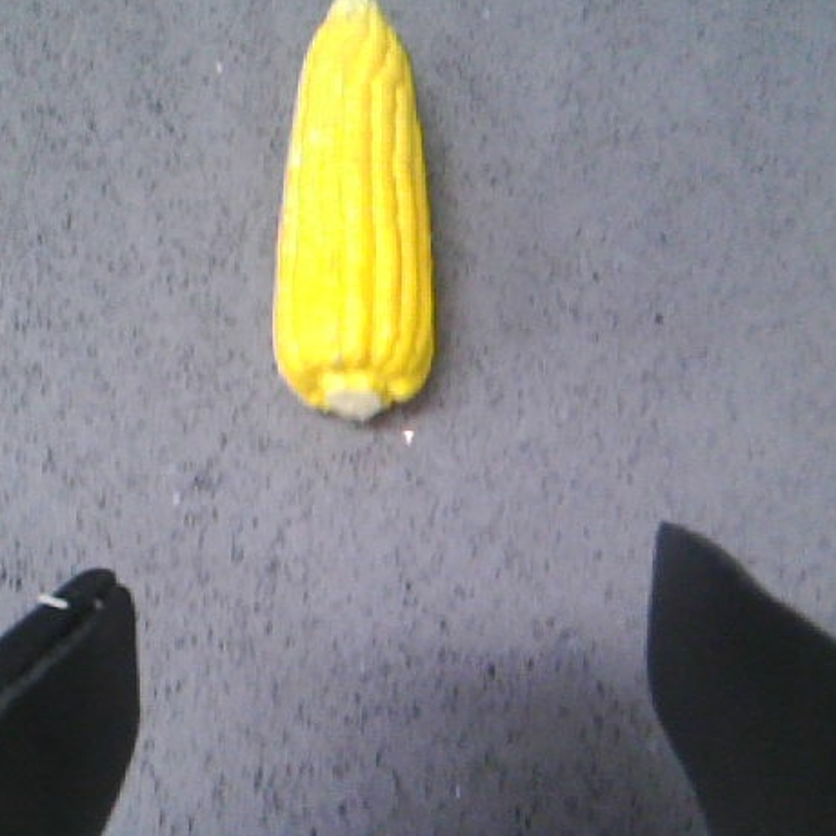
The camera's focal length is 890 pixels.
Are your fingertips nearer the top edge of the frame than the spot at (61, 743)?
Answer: yes
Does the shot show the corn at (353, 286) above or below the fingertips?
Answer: above
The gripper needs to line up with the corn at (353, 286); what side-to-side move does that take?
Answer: left 1.3 cm
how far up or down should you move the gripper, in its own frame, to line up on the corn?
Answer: up 0.3 cm
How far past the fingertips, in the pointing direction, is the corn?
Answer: 16.5 cm
